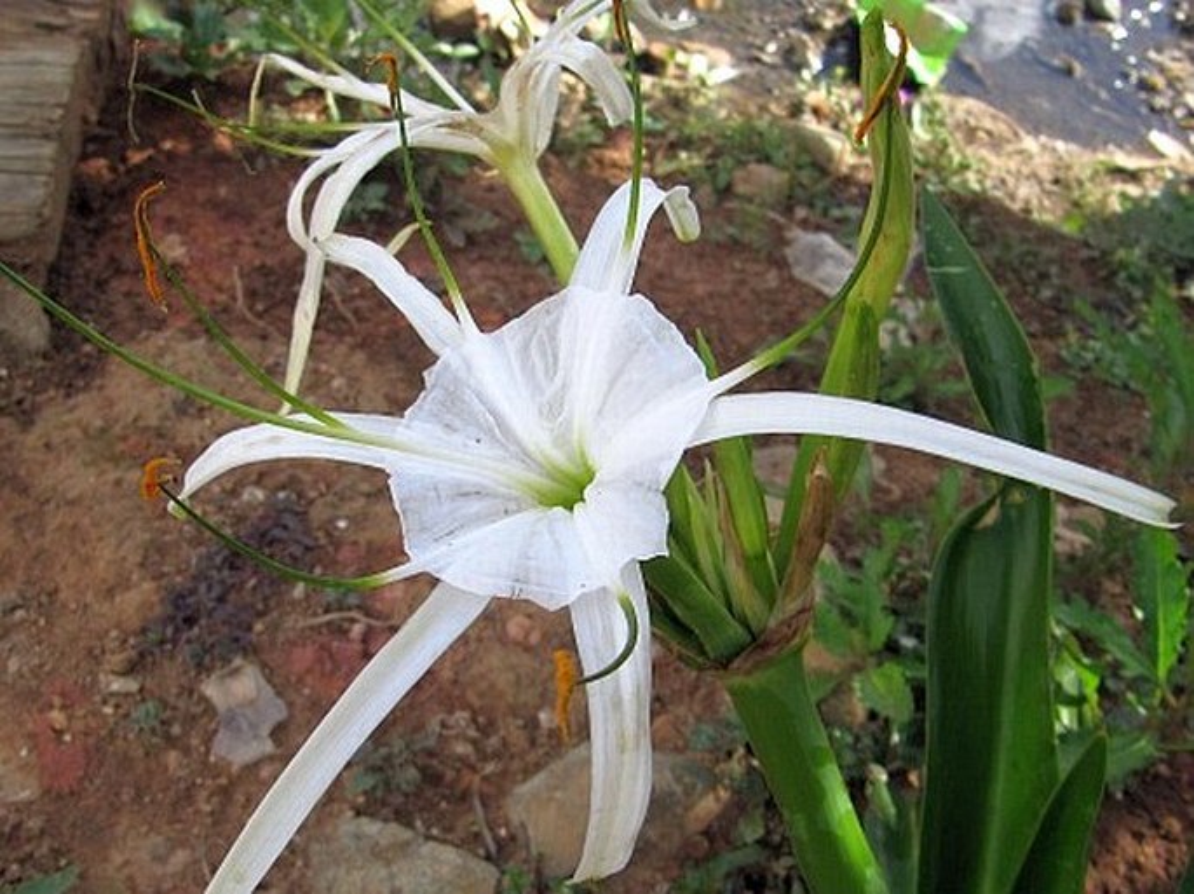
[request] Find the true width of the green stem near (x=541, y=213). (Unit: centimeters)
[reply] 1.0 centimeters.
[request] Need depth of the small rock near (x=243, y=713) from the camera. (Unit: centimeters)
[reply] 97.5 centimeters.
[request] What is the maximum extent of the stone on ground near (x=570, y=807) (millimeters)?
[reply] 93 millimeters.
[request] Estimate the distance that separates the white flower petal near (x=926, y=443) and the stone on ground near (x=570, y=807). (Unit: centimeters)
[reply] 42.3 centimeters.
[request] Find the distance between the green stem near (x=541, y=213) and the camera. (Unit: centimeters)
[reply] 62.4 centimeters.
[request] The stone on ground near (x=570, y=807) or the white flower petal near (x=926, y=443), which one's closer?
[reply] The white flower petal.
